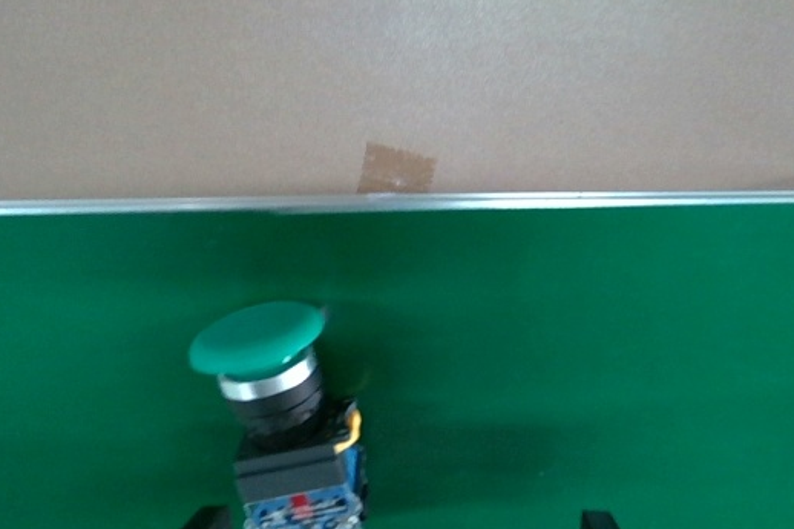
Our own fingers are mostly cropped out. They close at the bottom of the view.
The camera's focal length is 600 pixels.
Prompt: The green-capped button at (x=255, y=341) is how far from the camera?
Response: Estimated at 6.7 inches.

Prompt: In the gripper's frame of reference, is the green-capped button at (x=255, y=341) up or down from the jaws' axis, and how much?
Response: Move 1.9 inches up.

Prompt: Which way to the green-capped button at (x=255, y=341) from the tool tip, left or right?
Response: Left, judging by the image.

